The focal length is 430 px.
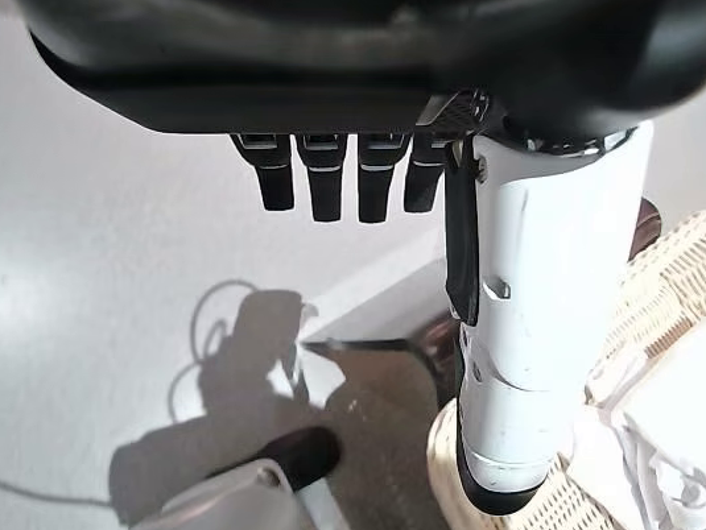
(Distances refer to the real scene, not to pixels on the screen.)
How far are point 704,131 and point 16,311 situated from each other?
0.938 m

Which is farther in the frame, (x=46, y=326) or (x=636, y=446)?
(x=46, y=326)

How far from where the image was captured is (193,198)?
1.953ft

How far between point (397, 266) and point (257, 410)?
0.887 ft

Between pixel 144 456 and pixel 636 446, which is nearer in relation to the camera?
pixel 636 446

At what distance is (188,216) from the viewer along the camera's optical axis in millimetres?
590

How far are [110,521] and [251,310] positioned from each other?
0.943ft

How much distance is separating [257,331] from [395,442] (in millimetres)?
237

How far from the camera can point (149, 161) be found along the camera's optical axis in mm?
596

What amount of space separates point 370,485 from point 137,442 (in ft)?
0.972

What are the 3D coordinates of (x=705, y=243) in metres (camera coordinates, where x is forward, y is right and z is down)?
(0.338, 0.277, -0.017)

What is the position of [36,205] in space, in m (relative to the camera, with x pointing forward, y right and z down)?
(0.561, -0.413, -0.079)

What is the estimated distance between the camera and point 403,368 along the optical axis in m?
0.602

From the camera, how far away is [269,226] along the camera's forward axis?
1.983 ft

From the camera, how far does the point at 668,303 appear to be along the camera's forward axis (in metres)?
0.369

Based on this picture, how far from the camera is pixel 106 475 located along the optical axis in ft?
1.720

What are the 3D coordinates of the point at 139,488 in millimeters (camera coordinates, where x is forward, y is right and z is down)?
(529, -255, 267)

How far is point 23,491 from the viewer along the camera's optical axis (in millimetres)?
504

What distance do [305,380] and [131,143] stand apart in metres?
0.407

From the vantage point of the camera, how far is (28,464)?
51.0cm

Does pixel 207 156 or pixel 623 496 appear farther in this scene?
pixel 207 156
